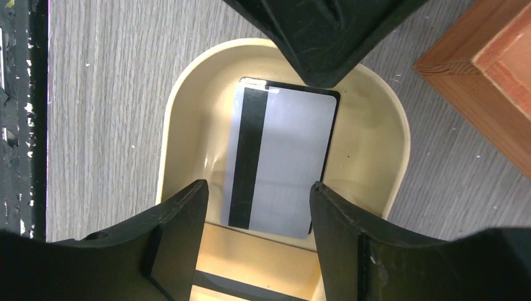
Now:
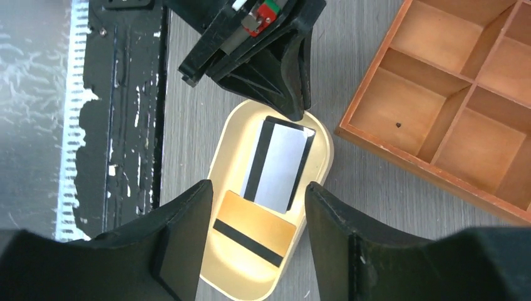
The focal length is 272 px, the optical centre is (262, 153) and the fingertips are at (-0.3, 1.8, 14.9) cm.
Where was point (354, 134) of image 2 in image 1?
[489, 79]
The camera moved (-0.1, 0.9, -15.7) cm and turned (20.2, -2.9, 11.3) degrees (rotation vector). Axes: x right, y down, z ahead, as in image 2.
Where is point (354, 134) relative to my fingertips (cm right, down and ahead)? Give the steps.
Same point in image 1: (489, 79)
Lens distortion: small
Without the rotation = (489, 79) rotated by (-20.2, 2.9, -11.3) degrees = (489, 132)
Shift in x = 489 - 354 = 135 px
Pixels from centre = 489 - 262 = 227 px
Depth = (focal length × move right - pixels from centre × move ahead) / shift = (272 × (-0.1) - 227 × (-15.7)) / 135 = (-27.2 - (-3563.9)) / 135 = 3536.7 / 135 = 26.2 cm
Right of the camera = (x - centre x) × depth / focal length = (354 - 262) × 26.2 / 272 = 8.9 cm
Down from the camera = (y - centre y) × depth / focal length = (134 - 153) × 26.2 / 272 = -1.8 cm
Offset = (right, down, depth) - fingertips = (8.9, -1.8, 26.2) - (-0.3, 1.8, 14.9) = (9.2, -3.6, 11.3) cm
Between the fingers? no
